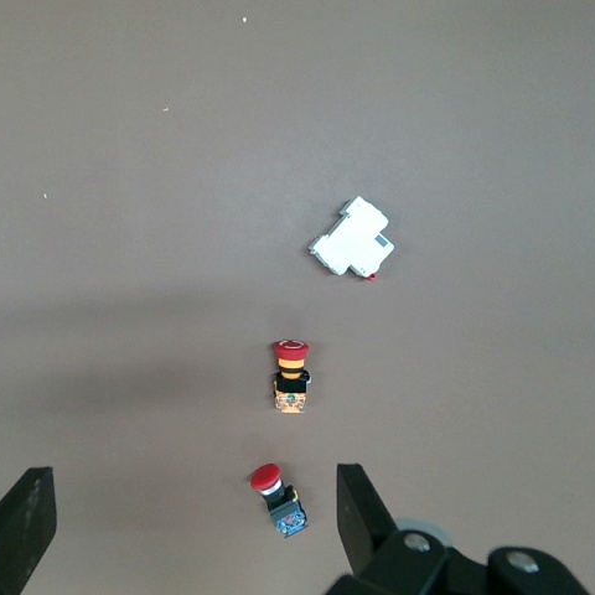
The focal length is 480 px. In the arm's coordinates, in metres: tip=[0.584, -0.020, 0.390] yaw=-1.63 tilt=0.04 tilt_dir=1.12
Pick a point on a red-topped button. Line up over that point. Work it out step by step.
Red-topped button: pixel (289, 350)
Spot straight below the gripper: (228, 317)
Offset right in the image ≈ 0.067 m
Offset up in the image ≈ -0.034 m
Image right, in the arm's axes = (cos(yaw), sin(yaw)) = (cos(-1.63), sin(-1.63)) = (-0.059, -0.998)
Image up, in the arm's axes = (-sin(yaw), cos(yaw)) = (0.998, -0.059)
Move = offset right · image right + offset up · image up = 0.067 · (-0.059, -0.998) + (-0.034) · (0.998, -0.059) = (-0.038, -0.065) m
New position = tip + move = (0.584, -0.020) + (-0.038, -0.065) = (0.546, -0.085) m
Length of the move = √((-0.038)² + (-0.065)²) = 0.075 m
Lined up already (within 0.02 m)? 0.075 ≥ 0.02, so no
